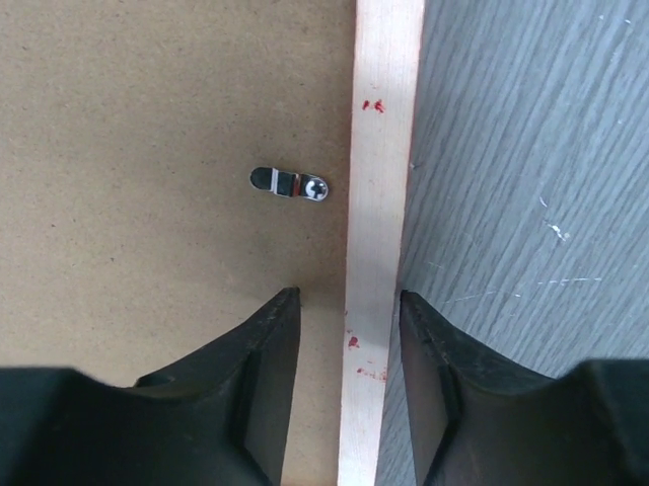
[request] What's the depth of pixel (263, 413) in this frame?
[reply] 88 mm
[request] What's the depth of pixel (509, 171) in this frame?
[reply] 128 mm
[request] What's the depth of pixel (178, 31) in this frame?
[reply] 129 mm
